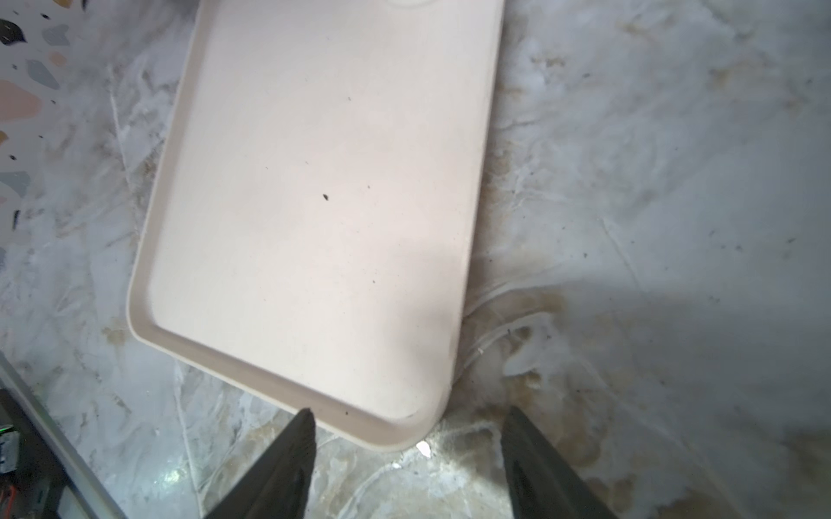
jaw tip to the beige tray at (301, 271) distance - 115 millimeters.
